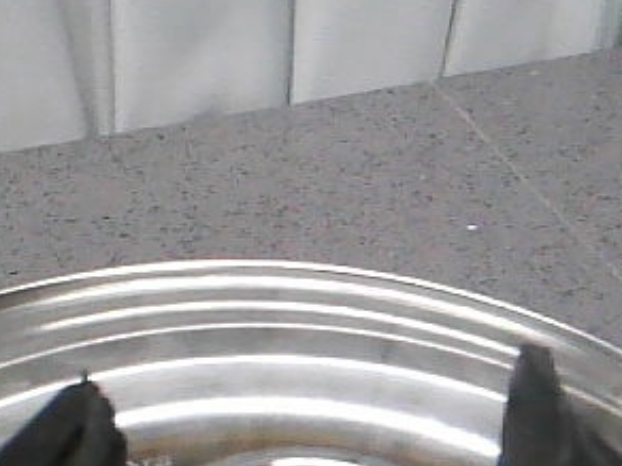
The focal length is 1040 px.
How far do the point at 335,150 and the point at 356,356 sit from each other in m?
0.314

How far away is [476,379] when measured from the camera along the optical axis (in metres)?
0.212

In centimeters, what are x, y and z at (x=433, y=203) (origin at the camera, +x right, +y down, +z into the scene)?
(5.8, -1.4, 49.2)

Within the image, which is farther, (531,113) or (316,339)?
(531,113)

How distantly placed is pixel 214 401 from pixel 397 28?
375 mm

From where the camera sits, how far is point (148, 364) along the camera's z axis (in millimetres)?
208

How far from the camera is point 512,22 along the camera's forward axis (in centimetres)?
58.3

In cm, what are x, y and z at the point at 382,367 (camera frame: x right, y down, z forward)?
(1.5, 2.8, 21.5)

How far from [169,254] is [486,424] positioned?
0.261 metres

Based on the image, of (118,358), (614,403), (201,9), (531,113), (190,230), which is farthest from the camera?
(531,113)

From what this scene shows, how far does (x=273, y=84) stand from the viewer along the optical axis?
0.549m

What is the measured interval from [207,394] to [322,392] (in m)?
0.024

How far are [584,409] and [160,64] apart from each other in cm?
36.4

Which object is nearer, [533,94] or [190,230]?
[190,230]

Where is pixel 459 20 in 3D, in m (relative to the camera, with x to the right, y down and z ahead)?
(0.080, -0.116, 0.565)

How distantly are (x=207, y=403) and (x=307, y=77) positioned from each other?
0.359 metres

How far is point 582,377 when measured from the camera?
190mm

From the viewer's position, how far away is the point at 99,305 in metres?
0.202

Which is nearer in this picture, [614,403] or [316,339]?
[614,403]

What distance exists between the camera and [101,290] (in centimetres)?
20.1

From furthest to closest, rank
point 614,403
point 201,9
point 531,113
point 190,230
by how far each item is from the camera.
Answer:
1. point 531,113
2. point 201,9
3. point 190,230
4. point 614,403

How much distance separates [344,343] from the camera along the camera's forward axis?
215 mm

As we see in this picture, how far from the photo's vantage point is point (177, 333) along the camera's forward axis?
0.208 metres
